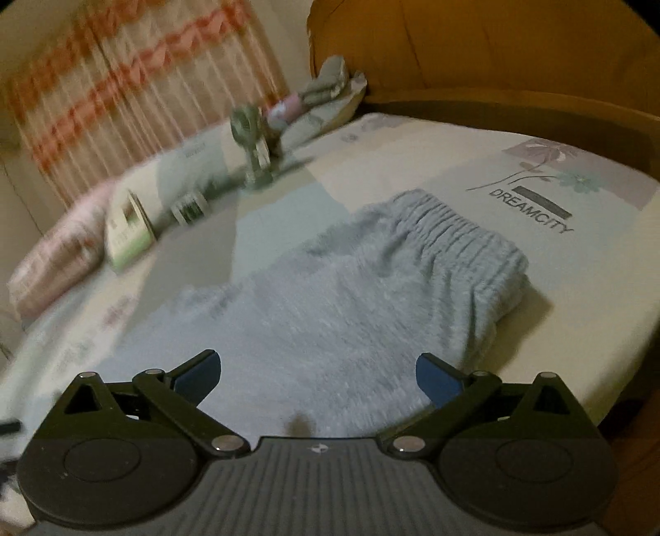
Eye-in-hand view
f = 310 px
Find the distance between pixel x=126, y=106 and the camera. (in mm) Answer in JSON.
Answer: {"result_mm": 1850}
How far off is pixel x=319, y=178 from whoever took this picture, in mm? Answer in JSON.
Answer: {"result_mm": 560}
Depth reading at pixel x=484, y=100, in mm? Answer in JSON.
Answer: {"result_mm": 400}
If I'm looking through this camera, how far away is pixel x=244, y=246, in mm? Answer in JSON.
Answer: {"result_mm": 448}
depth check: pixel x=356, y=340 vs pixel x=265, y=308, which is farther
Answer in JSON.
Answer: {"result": "pixel x=265, y=308"}
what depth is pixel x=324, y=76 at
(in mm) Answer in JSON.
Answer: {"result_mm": 891}
